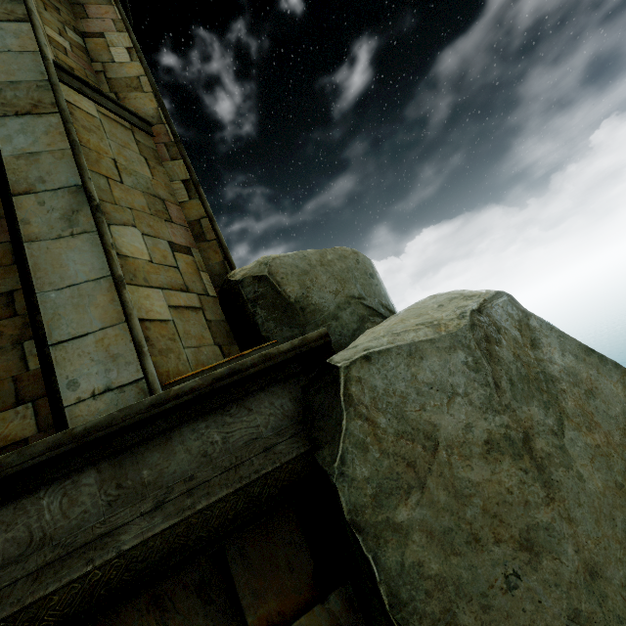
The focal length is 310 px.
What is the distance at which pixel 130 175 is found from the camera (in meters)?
4.40

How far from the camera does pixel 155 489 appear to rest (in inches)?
98.0

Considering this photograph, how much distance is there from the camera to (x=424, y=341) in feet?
8.79

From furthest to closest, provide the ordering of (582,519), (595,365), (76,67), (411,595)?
(76,67), (595,365), (582,519), (411,595)

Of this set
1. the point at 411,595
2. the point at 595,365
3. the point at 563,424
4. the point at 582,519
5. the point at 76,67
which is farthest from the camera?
the point at 76,67

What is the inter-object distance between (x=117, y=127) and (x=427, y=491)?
6.11m

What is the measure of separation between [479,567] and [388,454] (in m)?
0.93

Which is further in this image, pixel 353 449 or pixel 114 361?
pixel 114 361

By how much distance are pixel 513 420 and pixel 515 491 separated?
1.68 ft

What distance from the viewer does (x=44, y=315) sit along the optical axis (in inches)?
112

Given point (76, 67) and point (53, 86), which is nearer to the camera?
point (53, 86)

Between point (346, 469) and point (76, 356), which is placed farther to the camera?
point (76, 356)

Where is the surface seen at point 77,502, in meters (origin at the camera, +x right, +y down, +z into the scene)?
(-1.76, 1.42, 2.35)

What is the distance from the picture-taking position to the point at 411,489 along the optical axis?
7.61ft

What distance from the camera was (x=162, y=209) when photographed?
4.61m

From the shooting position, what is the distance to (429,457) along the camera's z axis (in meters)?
2.39

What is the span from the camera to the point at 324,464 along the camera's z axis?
2.51m

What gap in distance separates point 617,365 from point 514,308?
3.63ft

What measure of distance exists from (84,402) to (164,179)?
381cm

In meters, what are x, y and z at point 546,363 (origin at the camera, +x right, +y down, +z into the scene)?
(2.20, 0.48, 2.96)

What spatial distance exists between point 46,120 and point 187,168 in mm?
1947

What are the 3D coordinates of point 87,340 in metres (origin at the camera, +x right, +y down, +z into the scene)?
(-2.05, 0.25, 2.84)

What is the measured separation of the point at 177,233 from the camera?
4609mm
